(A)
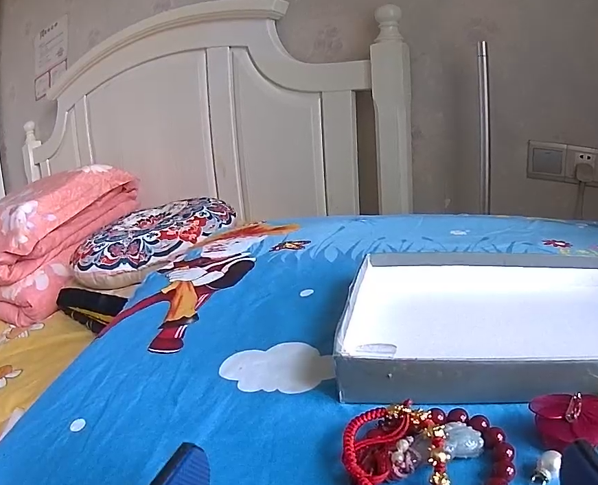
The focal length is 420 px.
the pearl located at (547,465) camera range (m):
0.146
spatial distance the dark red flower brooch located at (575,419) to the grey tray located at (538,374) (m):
0.037
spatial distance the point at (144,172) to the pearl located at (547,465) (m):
1.291
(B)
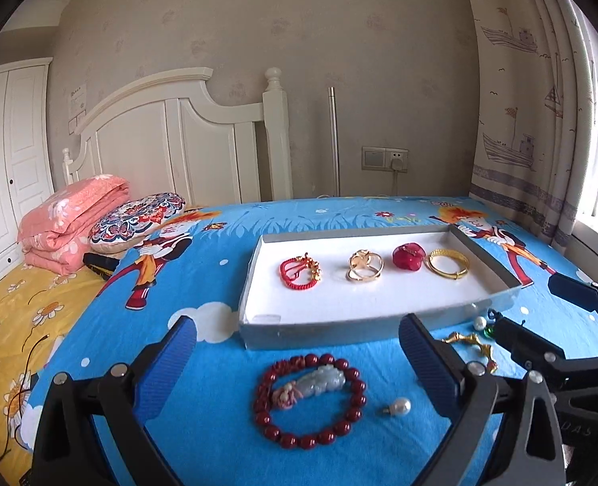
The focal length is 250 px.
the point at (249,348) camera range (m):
0.190
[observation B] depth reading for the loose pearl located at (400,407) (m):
0.125
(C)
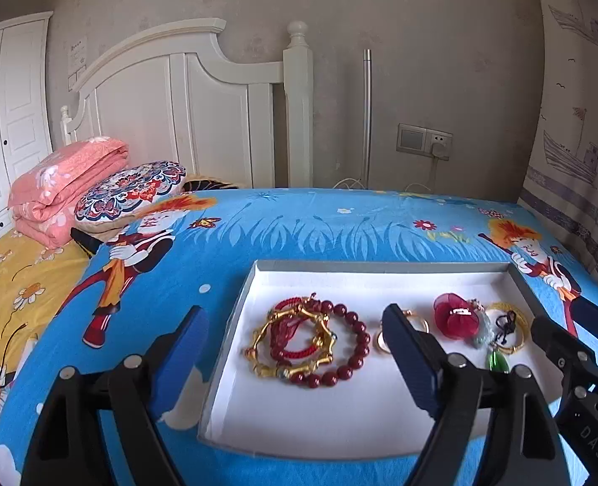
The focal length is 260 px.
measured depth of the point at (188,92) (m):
0.731
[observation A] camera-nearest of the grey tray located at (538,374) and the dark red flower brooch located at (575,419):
dark red flower brooch
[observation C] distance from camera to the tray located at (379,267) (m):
0.236
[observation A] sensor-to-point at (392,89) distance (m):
0.854
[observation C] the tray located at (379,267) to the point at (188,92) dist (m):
0.869
